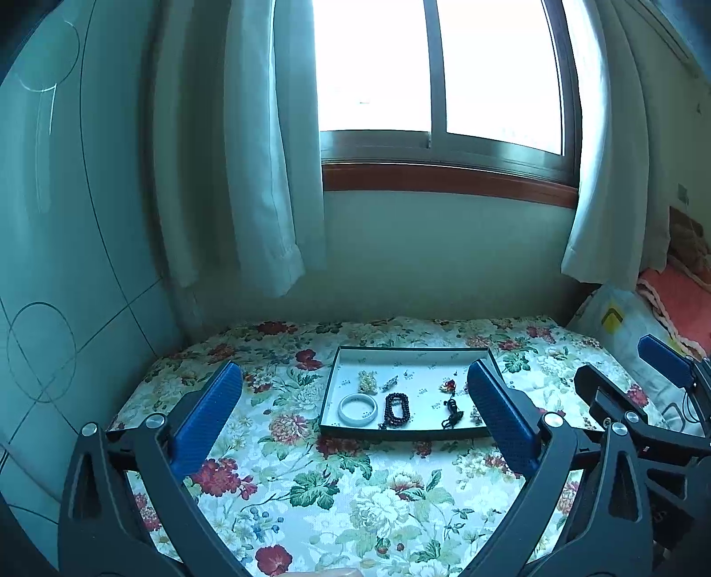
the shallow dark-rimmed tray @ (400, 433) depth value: 0.379 metres
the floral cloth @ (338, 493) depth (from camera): 0.309 metres
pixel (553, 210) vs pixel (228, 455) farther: Pixel (553, 210)
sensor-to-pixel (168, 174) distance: 0.502 metres
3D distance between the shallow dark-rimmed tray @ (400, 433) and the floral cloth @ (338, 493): 0.135 metres
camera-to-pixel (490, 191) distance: 0.667 metres
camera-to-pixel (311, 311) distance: 0.793 metres
